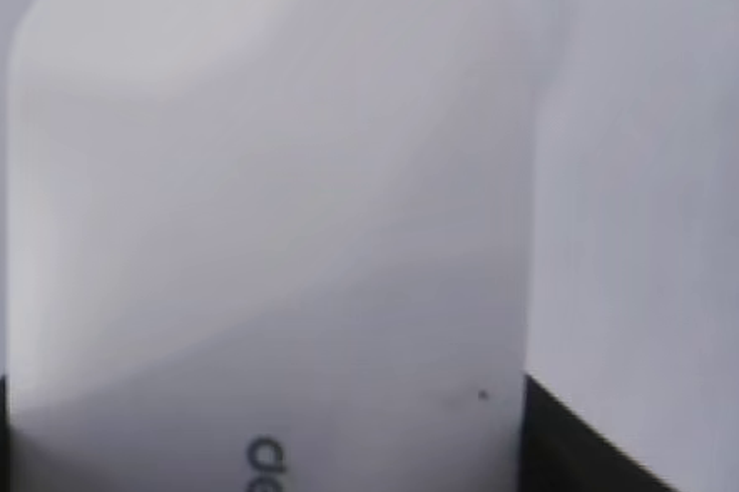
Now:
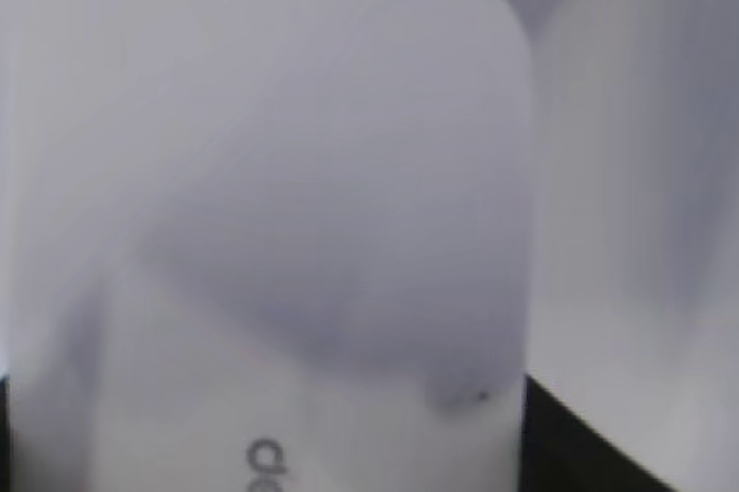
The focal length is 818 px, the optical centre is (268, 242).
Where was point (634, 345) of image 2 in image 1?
out of view
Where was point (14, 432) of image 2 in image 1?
on the gripper
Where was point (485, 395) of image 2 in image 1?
moved
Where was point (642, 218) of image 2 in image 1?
out of view
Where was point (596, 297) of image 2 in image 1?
out of view
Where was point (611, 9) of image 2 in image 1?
out of view
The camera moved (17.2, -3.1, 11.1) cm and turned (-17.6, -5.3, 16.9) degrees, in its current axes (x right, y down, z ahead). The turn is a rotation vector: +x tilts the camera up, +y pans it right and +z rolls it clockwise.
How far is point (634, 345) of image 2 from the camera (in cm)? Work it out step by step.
Same point in image 1: out of view, so can't triangulate
Depth by eye ≈ 18.1 cm
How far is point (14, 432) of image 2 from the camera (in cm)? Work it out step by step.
Same point in image 1: it moves with the camera, so can't triangulate
Depth by eye ≈ 9.6 cm
